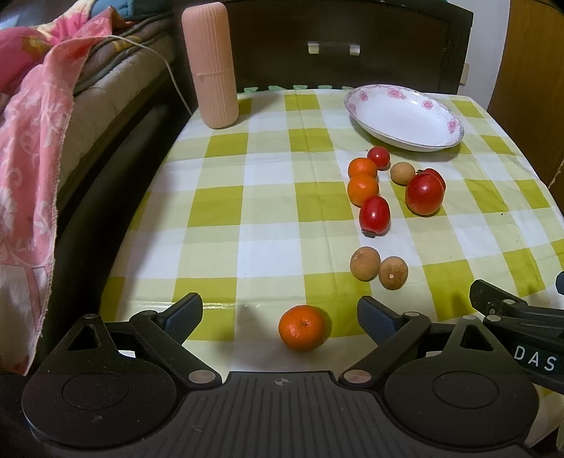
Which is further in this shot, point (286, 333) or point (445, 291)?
point (445, 291)

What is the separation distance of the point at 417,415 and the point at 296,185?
0.863ft

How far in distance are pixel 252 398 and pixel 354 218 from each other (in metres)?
0.227

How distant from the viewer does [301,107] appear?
1.285 feet

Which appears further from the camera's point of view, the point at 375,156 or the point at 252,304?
the point at 375,156

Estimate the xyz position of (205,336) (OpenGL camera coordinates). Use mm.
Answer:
(-60, -78, -191)

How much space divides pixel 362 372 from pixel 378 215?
0.187 meters

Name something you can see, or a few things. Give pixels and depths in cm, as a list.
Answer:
- small brown fruits (365,263): 20.6 cm
- mandarin (302,328): 16.9 cm
- pink case (213,67): 28.2 cm

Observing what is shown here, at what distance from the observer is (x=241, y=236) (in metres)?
0.249

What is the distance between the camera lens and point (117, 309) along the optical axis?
0.202 meters

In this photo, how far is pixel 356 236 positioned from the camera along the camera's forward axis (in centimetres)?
24.5

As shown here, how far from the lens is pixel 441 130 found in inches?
12.98

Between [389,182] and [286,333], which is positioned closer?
[286,333]

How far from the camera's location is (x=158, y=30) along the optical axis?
307mm

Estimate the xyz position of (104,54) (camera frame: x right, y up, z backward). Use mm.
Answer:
(-230, 238, -219)

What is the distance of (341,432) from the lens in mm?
41

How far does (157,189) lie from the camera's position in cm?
29.3

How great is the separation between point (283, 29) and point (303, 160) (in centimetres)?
27.1
